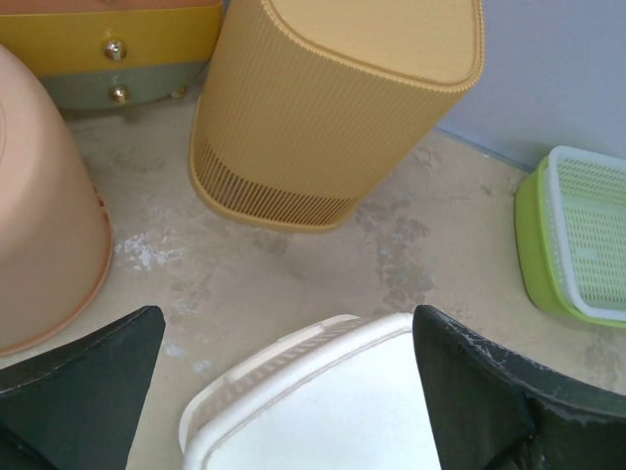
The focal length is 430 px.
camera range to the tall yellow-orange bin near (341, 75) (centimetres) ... 31.7
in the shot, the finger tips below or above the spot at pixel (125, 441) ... above
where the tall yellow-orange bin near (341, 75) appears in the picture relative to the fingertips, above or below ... above
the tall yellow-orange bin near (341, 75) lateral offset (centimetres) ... 3.0 to the right
